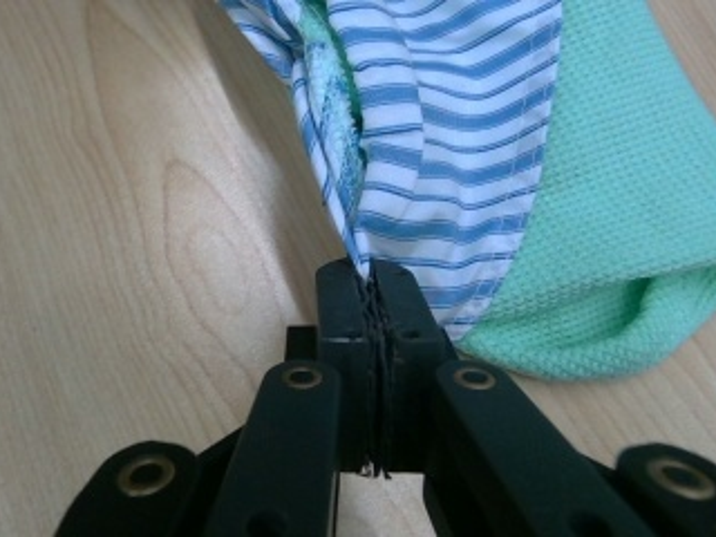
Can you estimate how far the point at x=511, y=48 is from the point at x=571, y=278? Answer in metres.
0.064

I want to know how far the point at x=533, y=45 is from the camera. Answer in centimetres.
13.2

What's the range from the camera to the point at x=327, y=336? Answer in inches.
3.0

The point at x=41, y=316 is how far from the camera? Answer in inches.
4.3

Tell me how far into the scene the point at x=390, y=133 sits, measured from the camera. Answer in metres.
0.096

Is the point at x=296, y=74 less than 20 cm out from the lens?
yep

